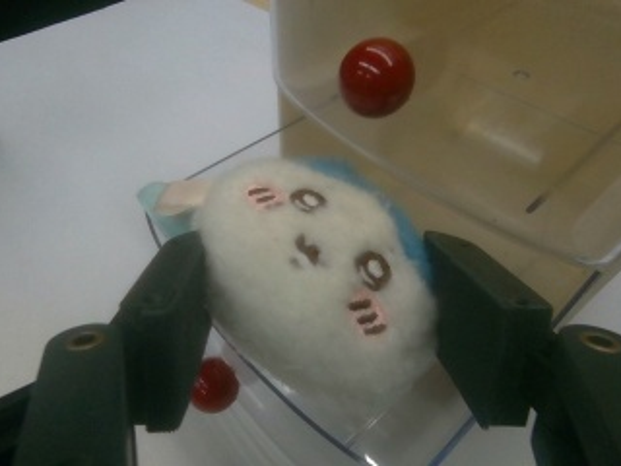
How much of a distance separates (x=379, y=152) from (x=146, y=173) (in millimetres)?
206

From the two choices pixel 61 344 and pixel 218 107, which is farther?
pixel 218 107

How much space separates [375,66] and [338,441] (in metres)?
0.148

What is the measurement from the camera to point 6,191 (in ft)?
0.885

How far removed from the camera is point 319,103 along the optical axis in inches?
5.56

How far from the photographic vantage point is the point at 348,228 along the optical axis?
0.278 feet

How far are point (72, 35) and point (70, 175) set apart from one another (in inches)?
9.01

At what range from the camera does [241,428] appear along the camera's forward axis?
0.585 feet

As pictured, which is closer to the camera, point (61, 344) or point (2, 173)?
point (61, 344)

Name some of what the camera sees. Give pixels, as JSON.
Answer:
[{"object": "lowest clear drawer", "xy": [325, 416]}]

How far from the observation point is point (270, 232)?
83mm

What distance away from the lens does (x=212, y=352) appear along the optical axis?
0.199 m

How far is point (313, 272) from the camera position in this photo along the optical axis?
0.078 m

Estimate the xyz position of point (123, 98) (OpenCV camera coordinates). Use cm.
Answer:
(-15.9, -11.4, 34.5)

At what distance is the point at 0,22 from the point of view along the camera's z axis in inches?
18.53

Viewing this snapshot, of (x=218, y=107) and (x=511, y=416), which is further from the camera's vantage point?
(x=218, y=107)

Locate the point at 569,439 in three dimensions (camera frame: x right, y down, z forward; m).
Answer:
(0.037, 0.030, 0.063)

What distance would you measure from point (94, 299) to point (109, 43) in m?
0.307
